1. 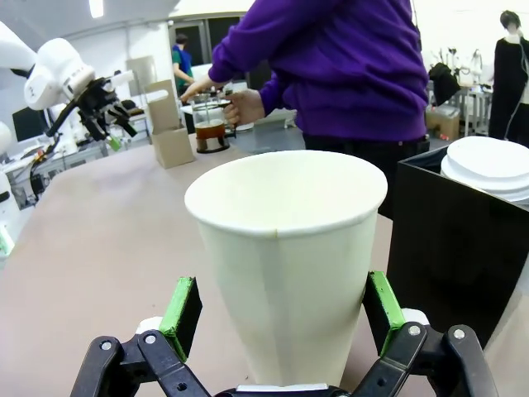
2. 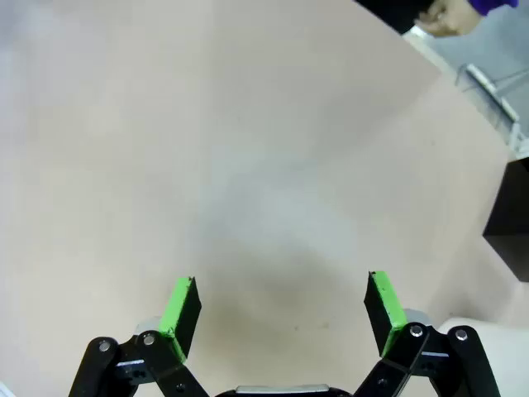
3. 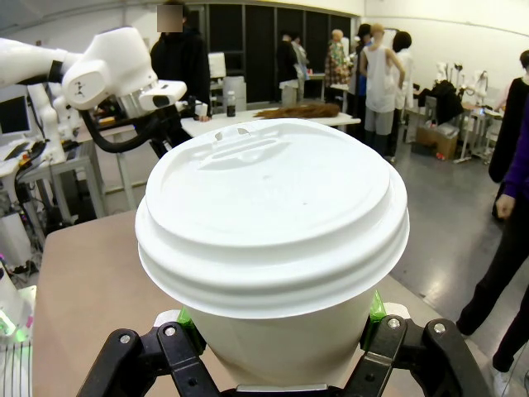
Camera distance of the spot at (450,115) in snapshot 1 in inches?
Roughly 147.9 inches

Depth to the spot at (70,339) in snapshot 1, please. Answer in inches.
Roughly 9.8 inches

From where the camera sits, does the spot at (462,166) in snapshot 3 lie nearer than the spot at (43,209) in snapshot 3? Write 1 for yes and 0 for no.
0

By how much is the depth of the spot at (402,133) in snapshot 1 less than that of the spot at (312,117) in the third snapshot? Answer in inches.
57.7 inches

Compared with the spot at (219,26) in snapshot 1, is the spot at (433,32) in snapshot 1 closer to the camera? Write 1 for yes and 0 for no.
1

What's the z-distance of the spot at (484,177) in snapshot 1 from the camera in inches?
Roughly 6.3 inches

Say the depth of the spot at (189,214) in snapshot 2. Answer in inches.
Roughly 9.7 inches

